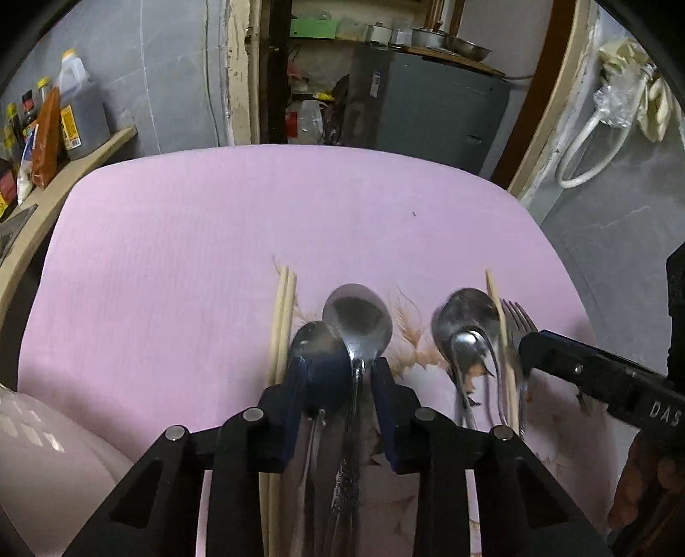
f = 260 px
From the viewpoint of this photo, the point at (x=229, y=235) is 0.16 metres away.
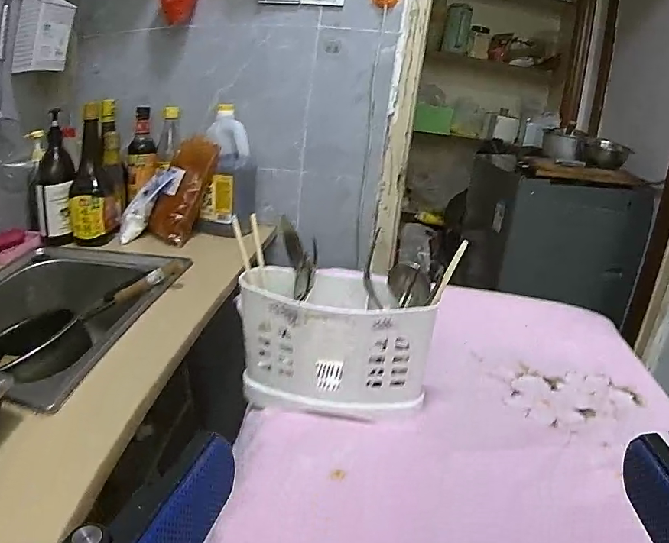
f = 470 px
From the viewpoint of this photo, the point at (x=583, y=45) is 1.76 metres away.
